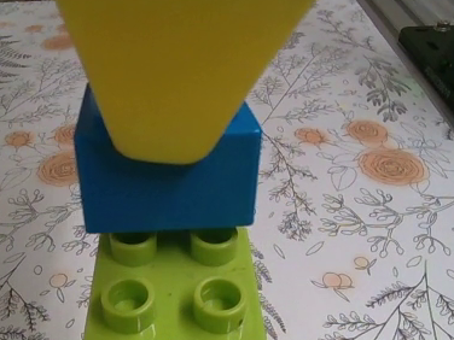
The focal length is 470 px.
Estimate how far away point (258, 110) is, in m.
0.344
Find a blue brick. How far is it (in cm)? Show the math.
Position in the image: (131, 195)
Opposite edges: (76, 158), (257, 175)
Apparent span = √((257 − 76)² + (175 − 158)²) = 182 px
True span ≈ 3.1 cm
Depth = focal length × true span ÷ apparent span = 470 × 3.1 ÷ 182 = 8.0 cm
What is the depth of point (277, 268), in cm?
23.2
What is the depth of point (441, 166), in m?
0.285
